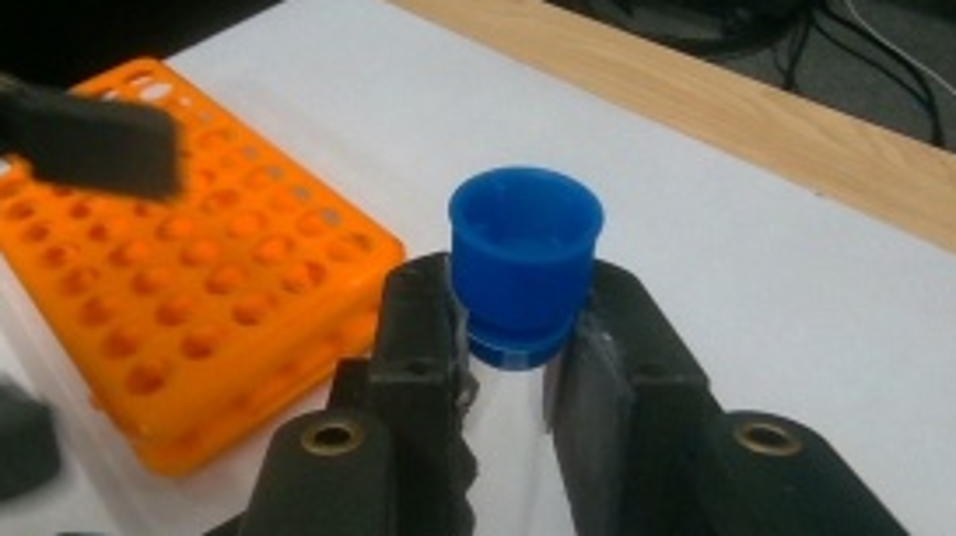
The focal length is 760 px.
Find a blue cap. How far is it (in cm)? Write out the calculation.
Location: (527, 211)
Edges: (525, 169), (525, 366)
Span in the image = 366 − 169 = 197 px
True span ≈ 2.2 cm
Distance from the camera = focal length × true span / span in the image = 760 × 2.2 / 197 = 8.5 cm
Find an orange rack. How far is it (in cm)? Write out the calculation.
Location: (204, 289)
Edges: (65, 343), (292, 161)
Span in the image = √((292 − 65)² + (343 − 161)²) = 291 px
True span ≈ 12.3 cm
Distance from the camera = focal length × true span / span in the image = 760 × 12.3 / 291 = 32.1 cm
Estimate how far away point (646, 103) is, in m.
0.47
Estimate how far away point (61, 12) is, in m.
0.99
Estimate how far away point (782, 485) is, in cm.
6.3
